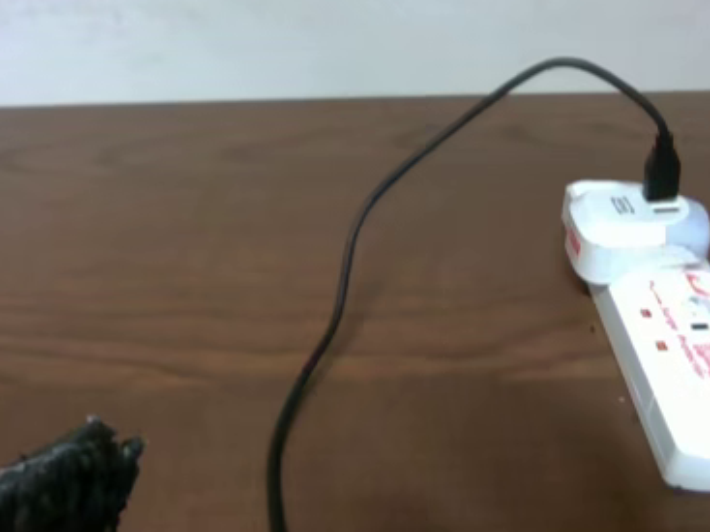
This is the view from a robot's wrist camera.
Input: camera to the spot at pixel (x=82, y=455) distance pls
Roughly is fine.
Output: 9 centimetres.
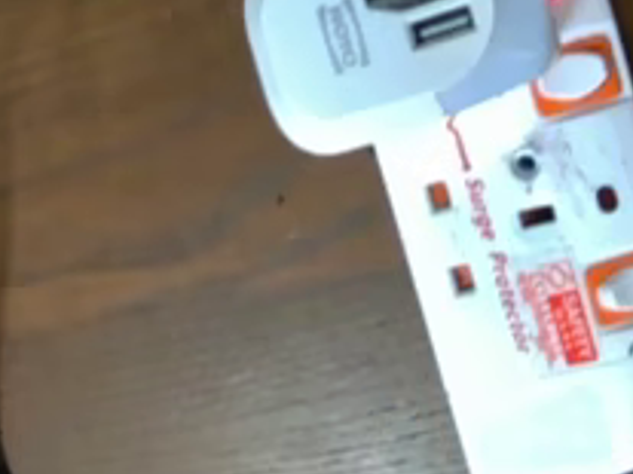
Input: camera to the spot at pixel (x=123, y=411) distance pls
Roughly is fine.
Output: 32 centimetres.
